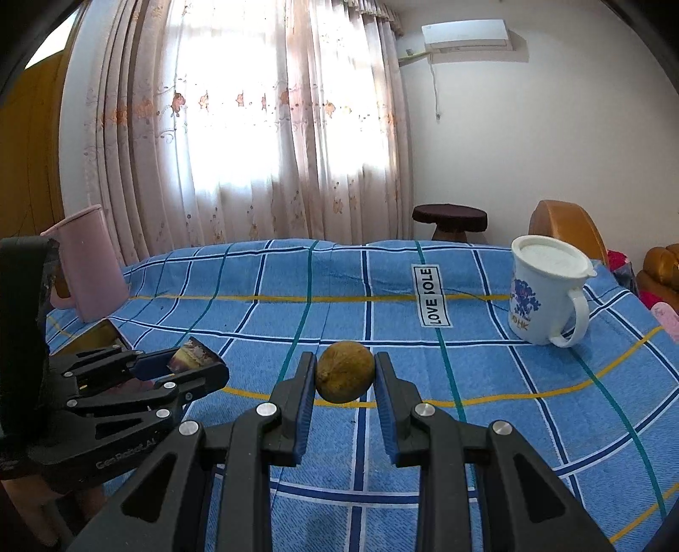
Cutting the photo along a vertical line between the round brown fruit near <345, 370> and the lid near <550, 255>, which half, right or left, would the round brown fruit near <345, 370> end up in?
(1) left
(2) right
(1) left
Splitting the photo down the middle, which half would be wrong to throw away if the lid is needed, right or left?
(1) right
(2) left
(1) right
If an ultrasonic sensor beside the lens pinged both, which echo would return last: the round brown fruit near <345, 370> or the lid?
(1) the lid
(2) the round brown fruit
(1) the lid
